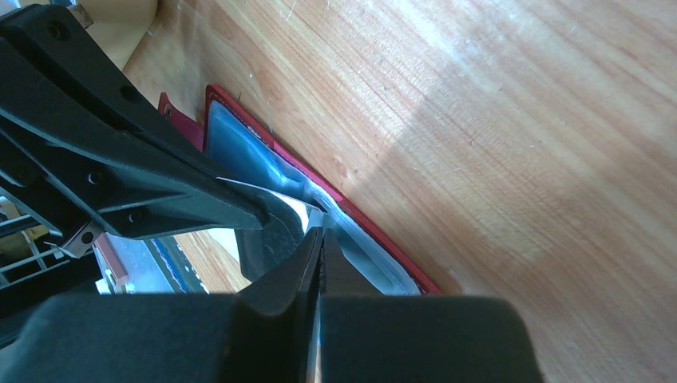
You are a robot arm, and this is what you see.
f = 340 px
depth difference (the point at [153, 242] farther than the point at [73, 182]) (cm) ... 27
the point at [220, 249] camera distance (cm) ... 27
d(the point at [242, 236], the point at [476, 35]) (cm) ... 15
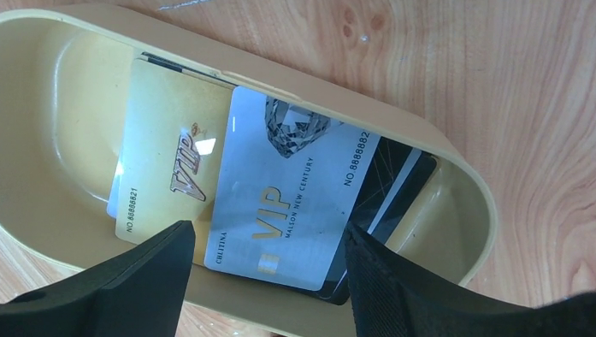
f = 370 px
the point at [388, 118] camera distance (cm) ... 13
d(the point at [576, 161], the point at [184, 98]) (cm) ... 16
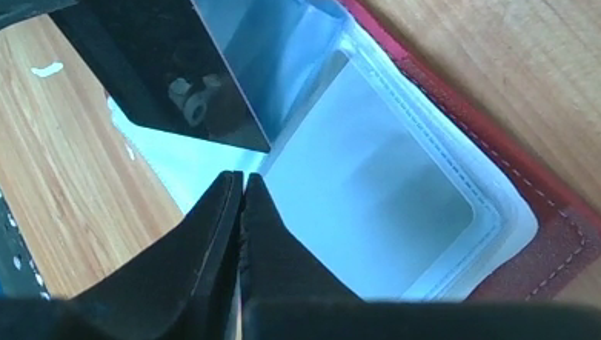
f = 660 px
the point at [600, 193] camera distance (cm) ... 14
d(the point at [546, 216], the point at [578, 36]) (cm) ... 4
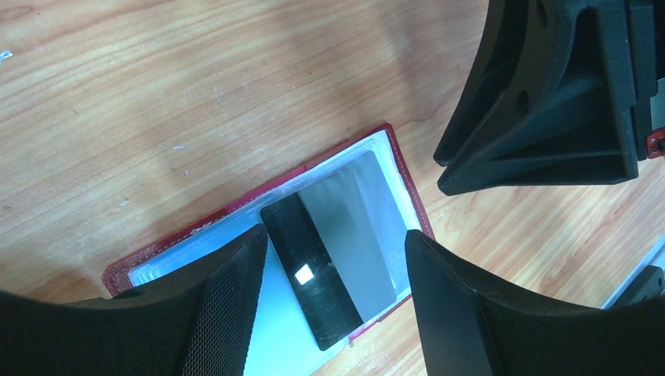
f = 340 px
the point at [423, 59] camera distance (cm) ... 21
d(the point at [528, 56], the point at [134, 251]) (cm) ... 17
